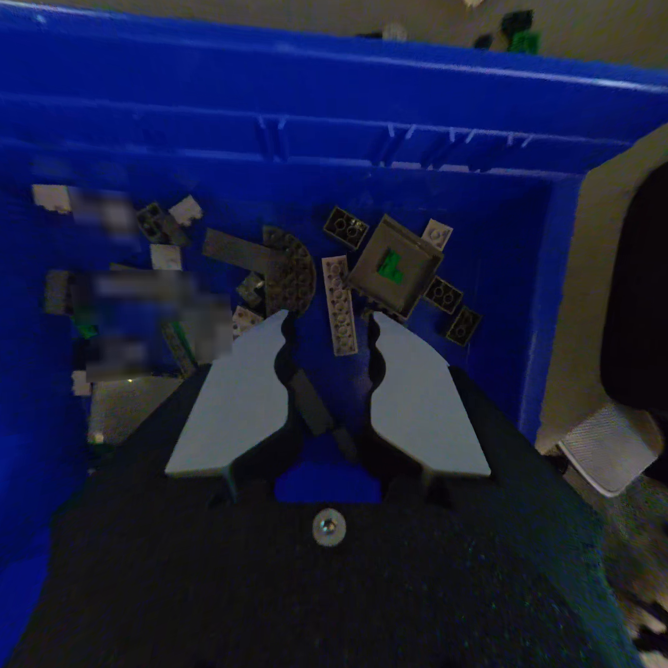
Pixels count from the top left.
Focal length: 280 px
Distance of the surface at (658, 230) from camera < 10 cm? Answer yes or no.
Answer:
no
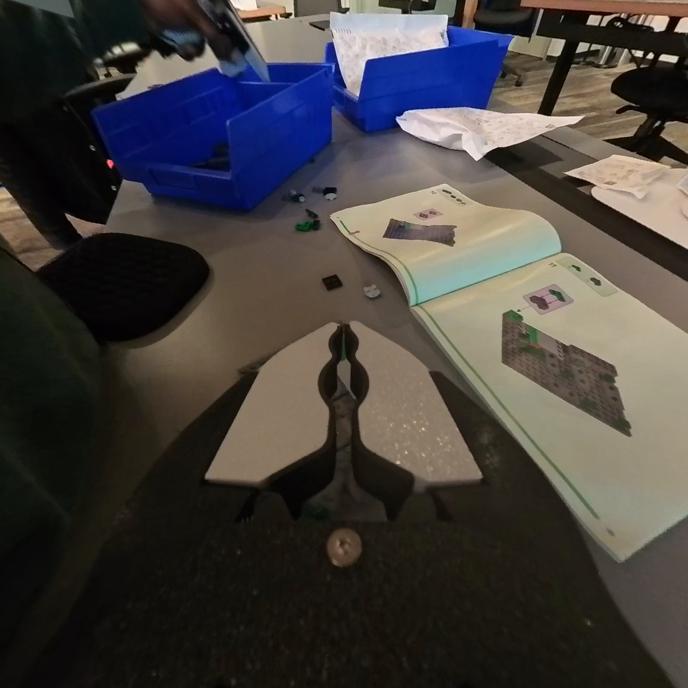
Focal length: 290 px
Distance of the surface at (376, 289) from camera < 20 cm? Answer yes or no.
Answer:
no
